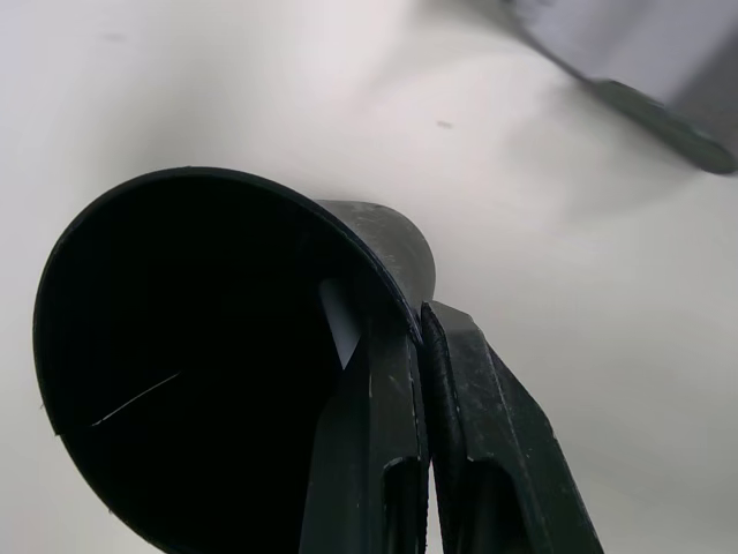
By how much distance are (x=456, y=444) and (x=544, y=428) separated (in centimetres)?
1.4

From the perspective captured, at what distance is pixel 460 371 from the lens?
0.067 m

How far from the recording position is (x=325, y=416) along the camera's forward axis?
0.212 ft

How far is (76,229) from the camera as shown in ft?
0.276

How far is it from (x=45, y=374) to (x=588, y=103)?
206 millimetres

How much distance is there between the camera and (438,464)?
2.56 inches

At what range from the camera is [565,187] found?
0.641ft

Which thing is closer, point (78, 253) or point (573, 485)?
point (573, 485)

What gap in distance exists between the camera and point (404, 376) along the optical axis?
66 mm

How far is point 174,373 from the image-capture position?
12.5 centimetres

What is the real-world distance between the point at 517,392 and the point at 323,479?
0.101 ft

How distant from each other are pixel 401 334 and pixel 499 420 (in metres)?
0.021

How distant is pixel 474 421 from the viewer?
0.060 meters

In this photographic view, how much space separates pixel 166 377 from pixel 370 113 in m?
0.147

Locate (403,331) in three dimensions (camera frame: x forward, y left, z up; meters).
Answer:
(0.076, -0.006, -0.009)

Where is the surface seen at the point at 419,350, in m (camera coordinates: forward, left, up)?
(0.076, -0.008, -0.012)

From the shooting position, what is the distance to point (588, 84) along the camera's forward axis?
185mm

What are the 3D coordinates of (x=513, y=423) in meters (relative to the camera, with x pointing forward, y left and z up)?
(0.062, -0.020, -0.020)
